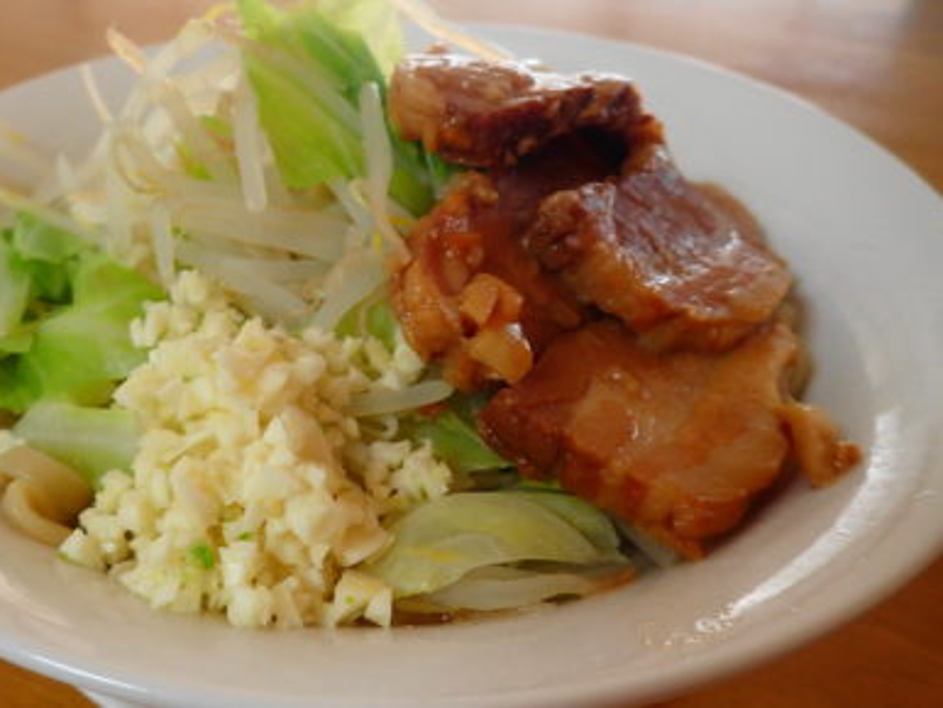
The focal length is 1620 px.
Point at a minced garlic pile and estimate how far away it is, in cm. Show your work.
Position in the image: (257, 467)
Opposite edges: (199, 277), (296, 623)
Span in the image = √((296 − 199)² + (623 − 277)²) = 359 px
Real span ≈ 6.4 cm
Depth = focal length × real span ÷ span in the image = 1620 × 6.4 ÷ 359 = 28.9 cm
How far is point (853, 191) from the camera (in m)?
0.343
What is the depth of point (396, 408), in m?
0.308
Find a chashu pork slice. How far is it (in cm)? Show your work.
Position in the image: (663, 428)
Opposite edges: (482, 413), (853, 447)
Span in the image = √((853 − 482)² + (447 − 413)²) = 373 px
Real span ≈ 6.8 cm
Depth = focal length × real span ÷ span in the image = 1620 × 6.8 ÷ 373 = 29.5 cm
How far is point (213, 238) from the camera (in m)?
0.331
